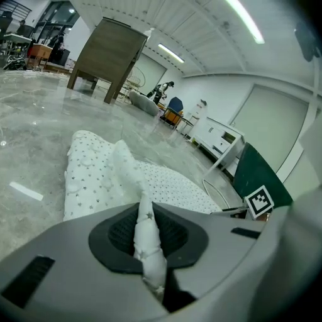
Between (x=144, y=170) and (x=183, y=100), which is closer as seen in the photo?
(x=144, y=170)

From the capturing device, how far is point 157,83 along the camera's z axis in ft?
14.514

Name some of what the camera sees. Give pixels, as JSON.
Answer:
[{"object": "mat", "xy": [148, 242]}]

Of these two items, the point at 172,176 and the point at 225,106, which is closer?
the point at 172,176

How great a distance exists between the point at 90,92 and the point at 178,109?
2.232m

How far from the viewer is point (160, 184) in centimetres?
26.9

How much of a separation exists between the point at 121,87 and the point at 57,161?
63.01 inches

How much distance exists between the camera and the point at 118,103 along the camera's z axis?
3.584 feet

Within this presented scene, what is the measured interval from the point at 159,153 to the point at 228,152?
1687 millimetres

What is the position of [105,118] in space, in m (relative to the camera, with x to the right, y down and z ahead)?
(-0.284, -0.224, 0.413)

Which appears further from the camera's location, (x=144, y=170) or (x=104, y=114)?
(x=104, y=114)

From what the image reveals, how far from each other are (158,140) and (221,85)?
360.6 centimetres

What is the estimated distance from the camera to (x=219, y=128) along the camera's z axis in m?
1.811

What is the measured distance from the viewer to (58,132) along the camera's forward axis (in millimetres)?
158

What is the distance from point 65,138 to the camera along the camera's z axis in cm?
16.5

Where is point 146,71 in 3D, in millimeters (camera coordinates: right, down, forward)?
(-586, -4696, 3780)

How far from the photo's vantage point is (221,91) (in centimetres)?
243.6

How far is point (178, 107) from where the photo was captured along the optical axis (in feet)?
8.064
